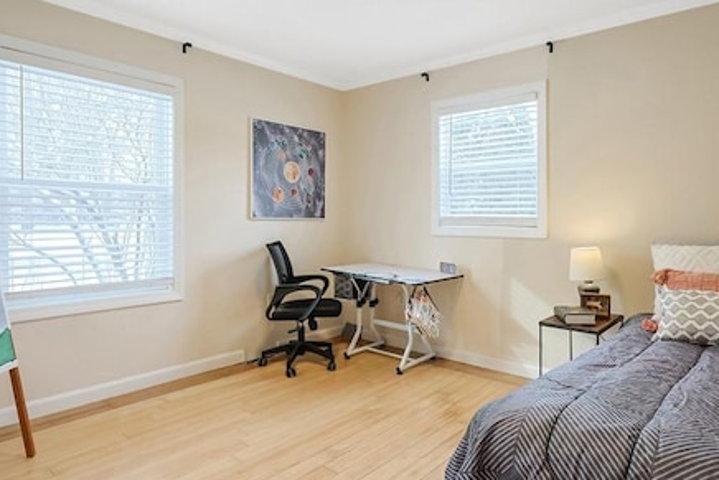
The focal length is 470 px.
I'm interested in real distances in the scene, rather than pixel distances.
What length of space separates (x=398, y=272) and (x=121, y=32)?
2647 millimetres

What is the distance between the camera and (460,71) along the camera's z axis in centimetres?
383

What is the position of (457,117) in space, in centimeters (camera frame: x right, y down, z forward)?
(83, -103, 389)

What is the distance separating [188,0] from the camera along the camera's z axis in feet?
9.65

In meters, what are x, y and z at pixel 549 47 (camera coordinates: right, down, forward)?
(1.38, -1.39, 3.28)

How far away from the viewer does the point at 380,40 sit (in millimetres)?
3545

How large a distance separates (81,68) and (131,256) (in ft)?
4.09

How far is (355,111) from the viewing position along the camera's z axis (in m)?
4.64

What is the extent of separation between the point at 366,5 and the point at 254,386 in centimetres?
269

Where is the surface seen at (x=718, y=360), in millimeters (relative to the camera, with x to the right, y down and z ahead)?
(1447, 481, 1862)

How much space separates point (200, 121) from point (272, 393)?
2080mm

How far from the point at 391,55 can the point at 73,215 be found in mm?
2636

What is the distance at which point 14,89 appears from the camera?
9.10ft

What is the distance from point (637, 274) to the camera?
299 cm

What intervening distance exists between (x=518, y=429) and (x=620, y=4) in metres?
2.74

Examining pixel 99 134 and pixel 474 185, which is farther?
pixel 474 185

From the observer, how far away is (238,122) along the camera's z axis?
12.7 ft

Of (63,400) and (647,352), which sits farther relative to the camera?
(63,400)

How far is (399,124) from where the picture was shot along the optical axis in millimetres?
4273

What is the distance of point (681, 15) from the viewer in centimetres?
277

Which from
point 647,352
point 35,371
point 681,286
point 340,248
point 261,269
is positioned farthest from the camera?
point 340,248

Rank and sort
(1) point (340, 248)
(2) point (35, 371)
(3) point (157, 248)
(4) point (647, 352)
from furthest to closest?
(1) point (340, 248) > (3) point (157, 248) > (2) point (35, 371) > (4) point (647, 352)
